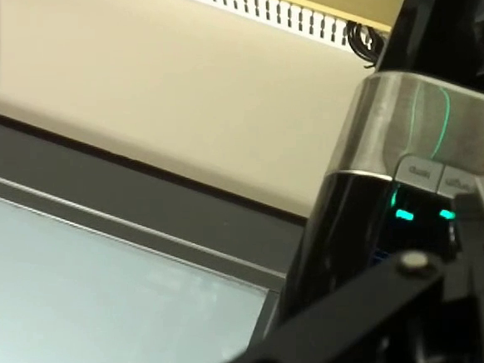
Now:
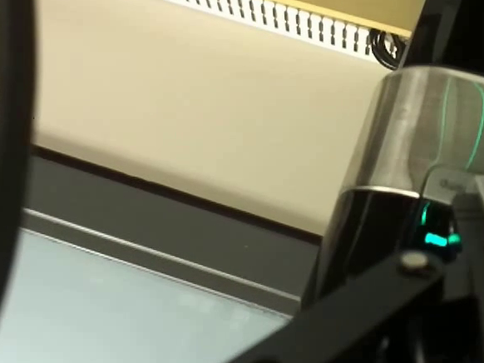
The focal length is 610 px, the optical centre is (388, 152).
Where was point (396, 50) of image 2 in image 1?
[371, 42]
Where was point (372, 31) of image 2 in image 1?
[349, 23]
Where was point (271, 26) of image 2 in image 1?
[252, 14]
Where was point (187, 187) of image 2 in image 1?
[169, 166]
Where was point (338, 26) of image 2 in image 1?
[316, 17]
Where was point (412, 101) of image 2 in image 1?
[388, 100]
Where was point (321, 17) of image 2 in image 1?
[301, 8]
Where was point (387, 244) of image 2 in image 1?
[362, 221]
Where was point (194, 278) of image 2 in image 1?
[175, 252]
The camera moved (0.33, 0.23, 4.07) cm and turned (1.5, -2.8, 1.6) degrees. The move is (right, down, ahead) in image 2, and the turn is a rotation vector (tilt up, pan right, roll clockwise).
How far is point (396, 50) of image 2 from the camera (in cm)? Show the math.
Same point in image 1: (371, 42)
Lens distortion: small
With the camera's turn undone = (371, 42) rotated by (-1.5, 2.8, -1.6) degrees = (398, 59)
Disparity in y = 59 − 50 = 9 px, too small to triangulate
Depth by eye ≈ 64.6 cm
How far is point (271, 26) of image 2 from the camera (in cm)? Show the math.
Same point in image 1: (252, 14)
Lens distortion: small
With the camera's turn undone = (252, 14) rotated by (-1.5, 2.8, -1.6) degrees = (280, 35)
Disparity in x = 280 − 271 = 9 px, too small to triangulate
Depth by eye ≈ 67.9 cm
